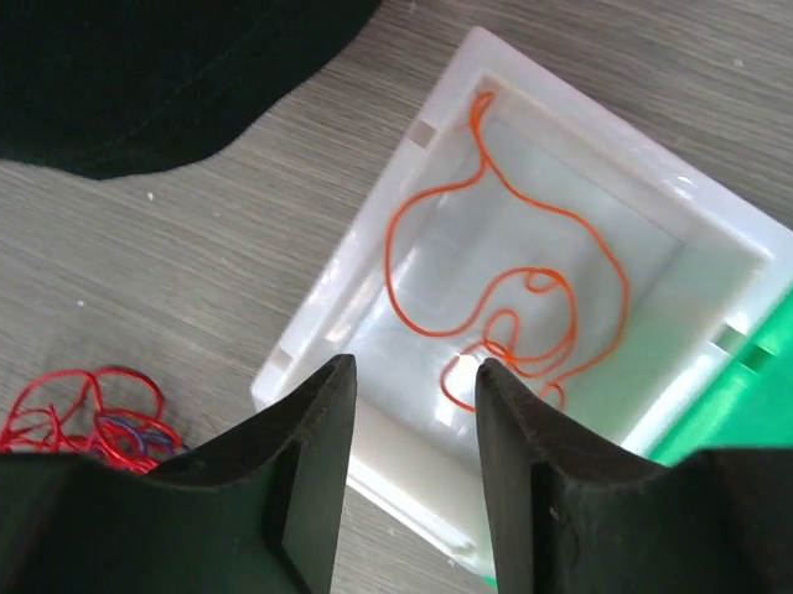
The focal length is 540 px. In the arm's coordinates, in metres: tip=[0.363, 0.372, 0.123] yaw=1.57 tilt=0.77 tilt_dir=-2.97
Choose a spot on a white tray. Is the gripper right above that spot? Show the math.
White tray: pixel (713, 259)
Going straight down, the gripper lands at: (453, 317)
Offset right in the picture ≈ 0.088 m
Offset up in the picture ≈ 0.030 m
Picture right, in the arm's axes = (cos(yaw), sin(yaw)) = (cos(1.57), sin(1.57)) = (0.001, 1.000)
Picture up, in the arm's axes = (-sin(yaw), cos(yaw)) = (-1.000, 0.001)
Move = offset right × picture right + offset up × picture up = 0.088 × (0.001, 1.000) + 0.030 × (-1.000, 0.001) = (-0.030, 0.088) m
Goal = tip + move = (0.363, 0.372) + (-0.030, 0.088) = (0.333, 0.460) m
Distance to move = √((-0.030)² + 0.088²) = 0.093 m
Lined up (within 0.02 m)? 0.093 ≥ 0.02, so no
